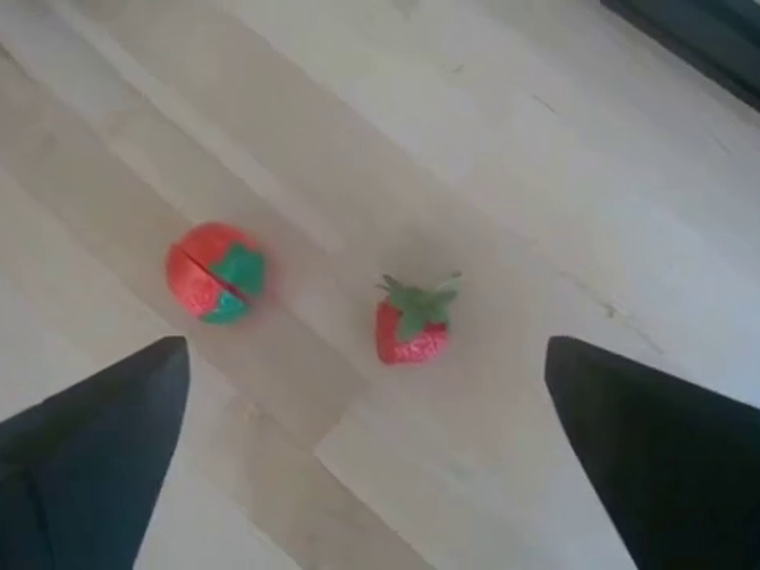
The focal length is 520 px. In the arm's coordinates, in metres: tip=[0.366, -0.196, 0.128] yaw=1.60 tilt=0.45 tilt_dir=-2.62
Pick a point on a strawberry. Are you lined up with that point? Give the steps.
Strawberry: pixel (412, 326)
Where the gripper would land: (404, 339)
Gap right in the picture ≈ 0.003 m
Gap up in the picture ≈ 0.005 m
Picture right, in the arm's axes = (cos(yaw), sin(yaw)) = (cos(1.60), sin(1.60)) = (-0.029, 1.000)
Picture up, in the arm's axes = (-sin(yaw), cos(yaw)) = (-1.000, -0.029)
Move = gap right × picture right + gap up × picture up = 0.003 × (-0.029, 1.000) + 0.005 × (-1.000, -0.029) = (-0.005, 0.003) m
Target = tip + move = (0.366, -0.196) + (-0.005, 0.003) = (0.361, -0.193) m
Distance to move = √((-0.005)² + 0.003²) = 0.006 m
Lined up (within 0.02 m)? 0.006 < 0.02, so yes
